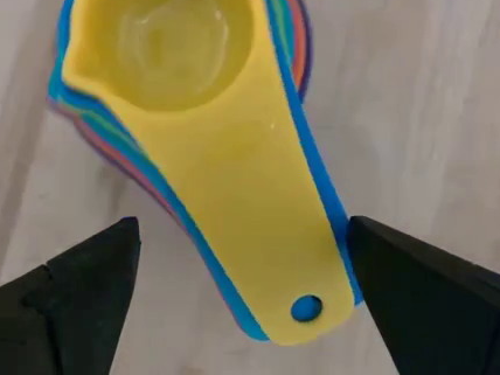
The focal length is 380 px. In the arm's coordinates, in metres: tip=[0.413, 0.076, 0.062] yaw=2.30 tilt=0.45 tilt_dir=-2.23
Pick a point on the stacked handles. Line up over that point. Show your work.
Stacked handles: at (280, 248)
Spot straight below the gripper: (242, 232)
Error right in the image ≈ 0.010 m
Error up in the image ≈ -0.004 m
Image right, in the arm's axes = (cos(yaw), sin(yaw)) = (cos(2.30), sin(2.30)) = (-0.666, 0.746)
Image up, in the arm's axes = (-sin(yaw), cos(yaw)) = (-0.746, -0.666)
Move = error right × image right + error up × image up = 0.010 × (-0.666, 0.746) + (-0.004) × (-0.746, -0.666) = (-0.004, 0.010) m
New position = tip + move = (0.413, 0.076) + (-0.004, 0.010) = (0.409, 0.086) m
Distance to move = √((-0.004)² + 0.010²) = 0.011 m
Lined up already (within 0.02 m)? 0.011 < 0.02, so yes
